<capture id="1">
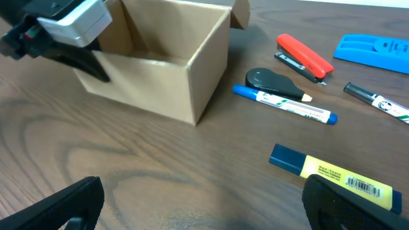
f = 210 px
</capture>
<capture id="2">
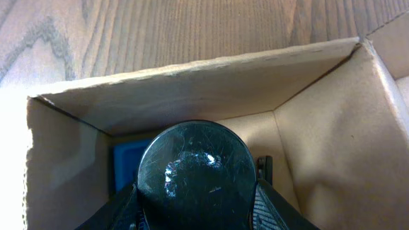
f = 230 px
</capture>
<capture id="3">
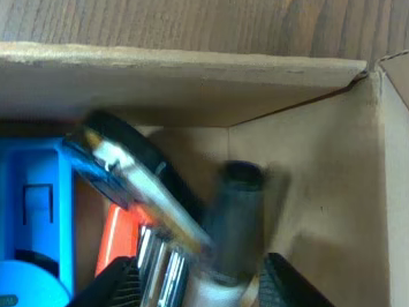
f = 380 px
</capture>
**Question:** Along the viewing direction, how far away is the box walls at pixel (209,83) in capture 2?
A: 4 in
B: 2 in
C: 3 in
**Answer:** A

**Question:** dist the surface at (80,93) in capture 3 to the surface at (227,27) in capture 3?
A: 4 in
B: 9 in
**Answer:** A

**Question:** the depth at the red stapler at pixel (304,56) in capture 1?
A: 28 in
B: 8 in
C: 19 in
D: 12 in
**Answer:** D

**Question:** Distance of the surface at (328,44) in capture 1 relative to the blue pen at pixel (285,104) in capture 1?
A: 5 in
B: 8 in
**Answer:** B

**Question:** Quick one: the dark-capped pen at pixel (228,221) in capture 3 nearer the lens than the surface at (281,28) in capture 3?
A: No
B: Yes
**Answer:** B

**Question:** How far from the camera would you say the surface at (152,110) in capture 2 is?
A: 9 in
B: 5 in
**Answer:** B

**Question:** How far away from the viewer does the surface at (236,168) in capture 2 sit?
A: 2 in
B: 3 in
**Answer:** B

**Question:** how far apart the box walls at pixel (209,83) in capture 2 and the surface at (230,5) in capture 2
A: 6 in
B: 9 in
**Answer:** A

